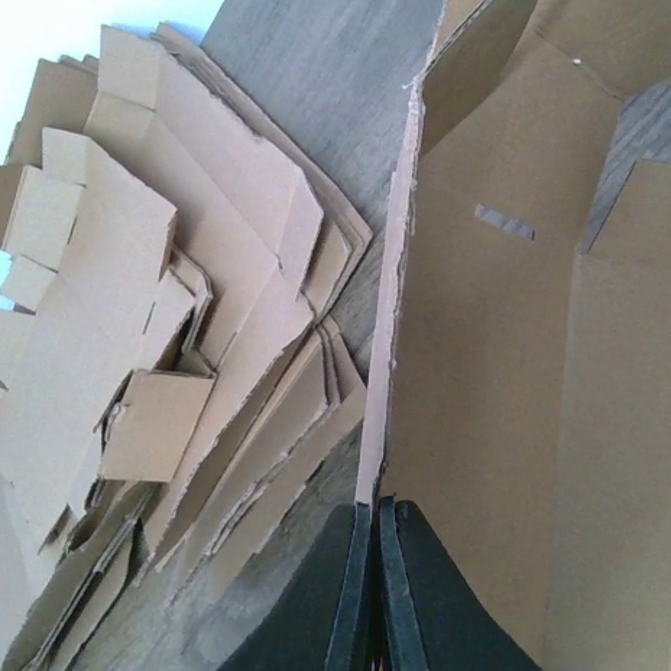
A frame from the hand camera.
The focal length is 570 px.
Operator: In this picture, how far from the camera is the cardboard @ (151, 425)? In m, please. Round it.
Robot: about 0.37 m
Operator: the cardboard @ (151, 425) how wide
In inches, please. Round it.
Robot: about 2 in
